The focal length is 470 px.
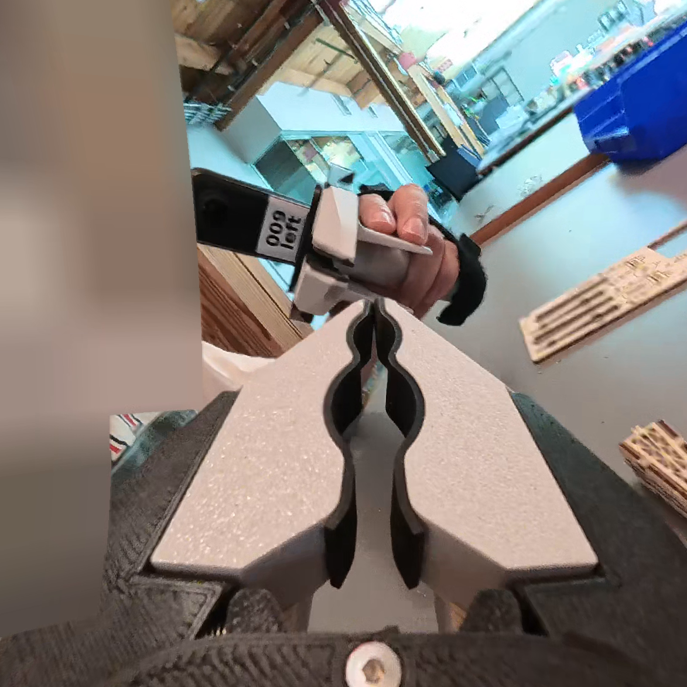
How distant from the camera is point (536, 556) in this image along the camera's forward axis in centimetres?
6.3

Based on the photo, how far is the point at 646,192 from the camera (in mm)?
454

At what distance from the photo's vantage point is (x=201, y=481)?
77 mm

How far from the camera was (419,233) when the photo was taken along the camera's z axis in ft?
0.740

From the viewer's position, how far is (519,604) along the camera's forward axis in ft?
0.191

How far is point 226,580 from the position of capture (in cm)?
6.4

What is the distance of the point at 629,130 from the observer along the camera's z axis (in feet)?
1.665

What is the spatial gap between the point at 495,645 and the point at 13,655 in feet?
0.181

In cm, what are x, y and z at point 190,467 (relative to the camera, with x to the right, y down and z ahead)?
(-2.5, 2.0, 8.0)

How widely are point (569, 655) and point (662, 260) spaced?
0.339m

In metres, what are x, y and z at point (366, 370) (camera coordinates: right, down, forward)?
(0.041, 0.042, 0.748)

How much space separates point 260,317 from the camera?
997 mm

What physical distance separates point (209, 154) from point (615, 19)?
445.4cm

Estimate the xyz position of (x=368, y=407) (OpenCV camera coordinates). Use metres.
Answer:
(0.028, 0.065, 0.476)

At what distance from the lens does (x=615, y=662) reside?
51mm
